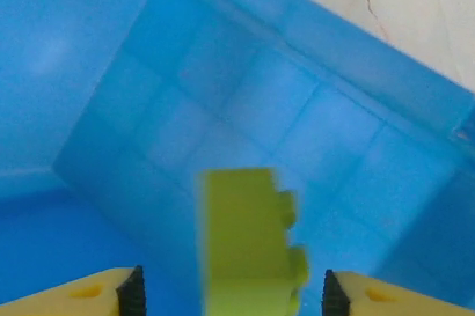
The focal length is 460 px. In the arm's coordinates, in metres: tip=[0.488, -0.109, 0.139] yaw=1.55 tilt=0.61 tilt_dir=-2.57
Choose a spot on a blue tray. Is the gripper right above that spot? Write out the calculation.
Blue tray: pixel (72, 54)
Where the gripper would land: (329, 212)
Offset right in the image ≈ -0.118 m
Offset up in the image ≈ 0.073 m
Image right, in the arm's axes = (cos(yaw), sin(yaw)) = (cos(1.55), sin(1.55)) = (0.021, 1.000)
Image up, in the arm's axes = (-sin(yaw), cos(yaw)) = (-1.000, 0.021)
Move = offset right × image right + offset up × image up = -0.118 × (0.021, 1.000) + 0.073 × (-1.000, 0.021) = (-0.075, -0.116) m
Goal = tip + move = (0.488, -0.109) + (-0.075, -0.116) = (0.413, -0.225) m
Length of the move = √((-0.075)² + (-0.116)²) = 0.138 m
Lined up (within 0.02 m)? 0.138 ≥ 0.02, so no
